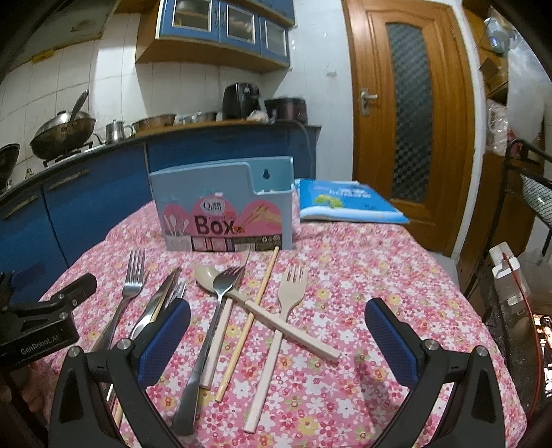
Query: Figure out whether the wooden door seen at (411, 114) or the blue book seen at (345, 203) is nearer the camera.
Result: The blue book.
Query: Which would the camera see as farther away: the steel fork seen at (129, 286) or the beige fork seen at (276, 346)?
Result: The steel fork.
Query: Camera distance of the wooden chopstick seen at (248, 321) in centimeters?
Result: Around 16.4 cm.
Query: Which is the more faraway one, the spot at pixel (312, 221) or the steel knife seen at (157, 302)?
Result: The spot at pixel (312, 221).
